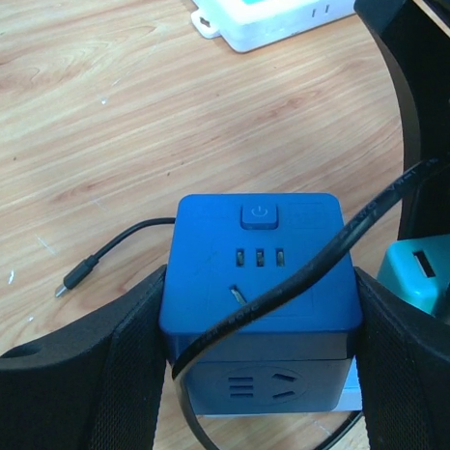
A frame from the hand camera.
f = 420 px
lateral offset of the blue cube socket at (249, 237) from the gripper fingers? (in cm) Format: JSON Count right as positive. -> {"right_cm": -0.5}
